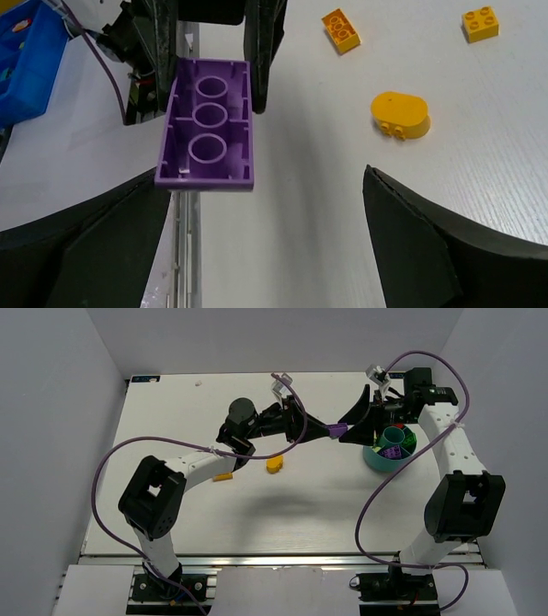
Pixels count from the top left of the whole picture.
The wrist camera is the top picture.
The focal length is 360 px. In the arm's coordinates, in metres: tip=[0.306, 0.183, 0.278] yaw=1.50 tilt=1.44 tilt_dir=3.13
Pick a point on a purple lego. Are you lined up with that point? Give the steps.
Purple lego: at (208, 124)
Where the gripper would land, going straight down: (266, 176)
Offset right in the picture ≈ -0.016 m
Offset up in the picture ≈ 0.016 m
Picture right, in the arm's axes = (cos(yaw), sin(yaw)) = (cos(1.50), sin(1.50)) = (0.071, 0.997)
Picture up, in the arm's axes = (-sin(yaw), cos(yaw)) = (-0.997, 0.071)
Move = offset right × picture right + offset up × picture up = -0.016 × (0.071, 0.997) + 0.016 × (-0.997, 0.071) = (-0.017, -0.015) m
Target = tip + move = (0.306, 0.183) + (-0.017, -0.015) = (0.289, 0.168) m
Distance to move = √((-0.017)² + (-0.015)²) = 0.023 m
Lined up (within 0.02 m)? 0.023 ≥ 0.02, so no
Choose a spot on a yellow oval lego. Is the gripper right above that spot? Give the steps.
Yellow oval lego: at (401, 114)
Where the gripper would land, going straight down: (266, 176)
Offset right in the picture ≈ 0.050 m
Offset up in the picture ≈ 0.162 m
Picture right, in the arm's axes = (cos(yaw), sin(yaw)) = (cos(1.50), sin(1.50)) = (0.071, 0.997)
Picture up, in the arm's axes = (-sin(yaw), cos(yaw)) = (-0.997, 0.071)
Move = offset right × picture right + offset up × picture up = 0.050 × (0.071, 0.997) + 0.162 × (-0.997, 0.071) = (-0.158, 0.061) m
Target = tip + move = (0.306, 0.183) + (-0.158, 0.061) = (0.148, 0.244) m
Distance to move = √((-0.158)² + 0.061²) = 0.169 m
Lined up (within 0.02 m)? 0.169 ≥ 0.02, so no
